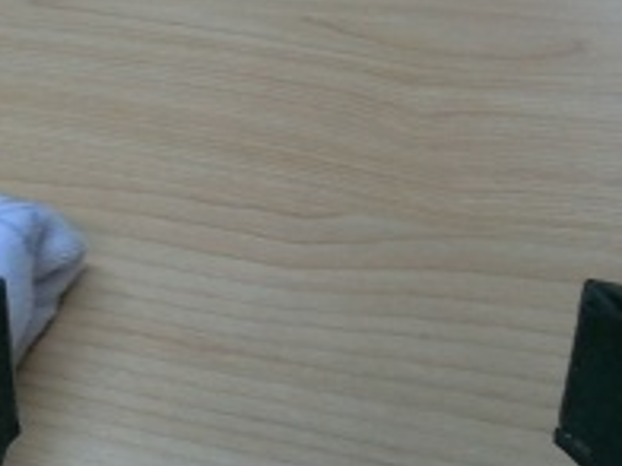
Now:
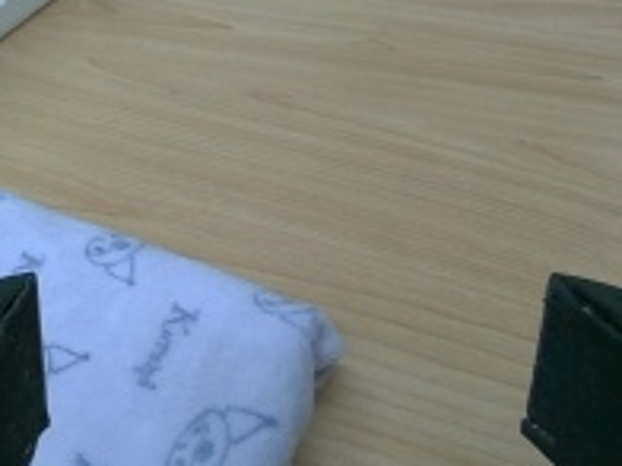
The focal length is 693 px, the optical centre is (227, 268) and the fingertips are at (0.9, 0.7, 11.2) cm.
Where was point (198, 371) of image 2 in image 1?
out of view
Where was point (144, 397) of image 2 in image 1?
out of view
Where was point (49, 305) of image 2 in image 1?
out of view
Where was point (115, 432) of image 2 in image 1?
out of view
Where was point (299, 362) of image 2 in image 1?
[8, 261]
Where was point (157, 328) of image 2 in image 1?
out of view
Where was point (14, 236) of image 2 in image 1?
out of view
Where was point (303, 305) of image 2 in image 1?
[22, 203]
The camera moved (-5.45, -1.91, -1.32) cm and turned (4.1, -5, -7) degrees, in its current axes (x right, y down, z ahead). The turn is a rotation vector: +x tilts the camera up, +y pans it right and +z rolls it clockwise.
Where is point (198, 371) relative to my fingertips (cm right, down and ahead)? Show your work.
Same point in image 1: out of view, so can't triangulate
Estimated depth ~ 18.0 cm
Right of the camera = (x - centre x) * depth / focal length = (198 - 227) * 18.0 / 693 = -0.8 cm
Down from the camera = (y - centre y) * depth / focal length = (371 - 268) * 18.0 / 693 = 2.7 cm
Offset = (right, down, depth) - fingertips = (-0.8, 2.7, 18.0) - (0.9, 0.7, 11.2) = (-1.7, 2.0, 6.8) cm
Between the fingers? no
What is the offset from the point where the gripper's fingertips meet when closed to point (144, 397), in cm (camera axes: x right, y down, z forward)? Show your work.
Same point in image 1: out of view, so can't triangulate
Estimated depth ~ 18.0 cm
Right of the camera = (x - centre x) * depth / focal length = (144 - 227) * 18.0 / 693 = -2.2 cm
Down from the camera = (y - centre y) * depth / focal length = (397 - 268) * 18.0 / 693 = 3.4 cm
Offset = (right, down, depth) - fingertips = (-2.2, 3.4, 18.0) - (0.9, 0.7, 11.2) = (-3.1, 2.7, 6.8) cm
Between the fingers? no
